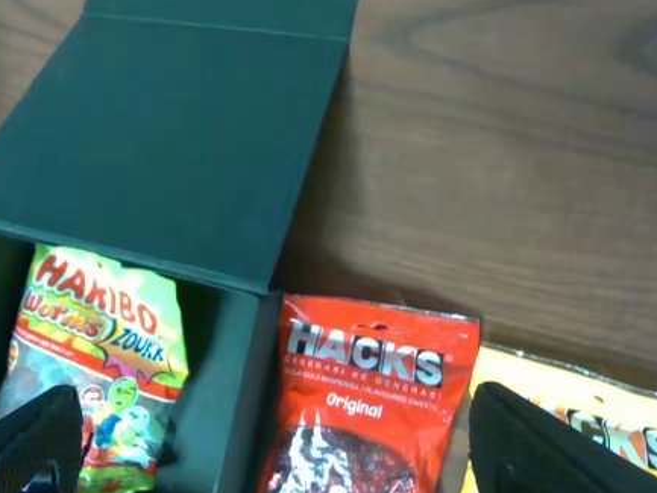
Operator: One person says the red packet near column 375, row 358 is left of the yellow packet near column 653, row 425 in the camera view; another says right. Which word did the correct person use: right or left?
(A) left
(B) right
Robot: (A)
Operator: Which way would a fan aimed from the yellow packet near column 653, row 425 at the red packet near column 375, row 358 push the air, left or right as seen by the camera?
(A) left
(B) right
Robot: (A)
